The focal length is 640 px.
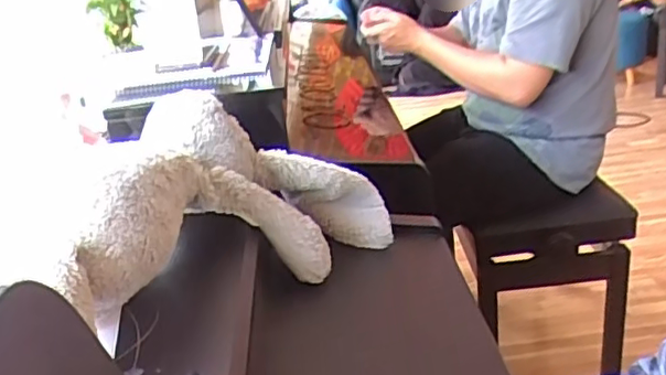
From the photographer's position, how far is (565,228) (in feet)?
4.152

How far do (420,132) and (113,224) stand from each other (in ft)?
3.786

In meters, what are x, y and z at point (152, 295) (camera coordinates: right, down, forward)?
(-0.140, 0.084, 0.496)

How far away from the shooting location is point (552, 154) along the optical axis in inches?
50.26

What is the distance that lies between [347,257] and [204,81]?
1.174 feet

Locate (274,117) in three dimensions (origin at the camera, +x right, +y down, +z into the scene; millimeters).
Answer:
(-78, -92, 842)

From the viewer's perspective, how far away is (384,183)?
1.268 meters

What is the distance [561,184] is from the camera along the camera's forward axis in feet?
4.255

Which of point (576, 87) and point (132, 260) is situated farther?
point (576, 87)

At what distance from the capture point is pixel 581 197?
129.7 cm

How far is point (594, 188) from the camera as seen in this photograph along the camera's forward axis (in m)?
1.303

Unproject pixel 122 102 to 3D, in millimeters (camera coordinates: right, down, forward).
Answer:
(-289, -118, 878)

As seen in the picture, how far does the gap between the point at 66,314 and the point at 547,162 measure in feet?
3.691

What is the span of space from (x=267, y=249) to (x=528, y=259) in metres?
0.826

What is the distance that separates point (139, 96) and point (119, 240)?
50.2cm

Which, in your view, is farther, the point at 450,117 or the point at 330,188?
the point at 450,117

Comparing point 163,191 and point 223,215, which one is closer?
point 163,191

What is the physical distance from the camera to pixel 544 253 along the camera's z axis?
50.51 inches

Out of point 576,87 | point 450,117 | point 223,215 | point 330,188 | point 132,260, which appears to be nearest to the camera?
point 132,260

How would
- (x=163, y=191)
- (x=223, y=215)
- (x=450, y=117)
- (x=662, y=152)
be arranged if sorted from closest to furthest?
1. (x=163, y=191)
2. (x=223, y=215)
3. (x=450, y=117)
4. (x=662, y=152)

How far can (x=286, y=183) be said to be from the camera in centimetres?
66.3

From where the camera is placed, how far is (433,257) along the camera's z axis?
705mm

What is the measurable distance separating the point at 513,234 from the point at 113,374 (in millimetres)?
1051
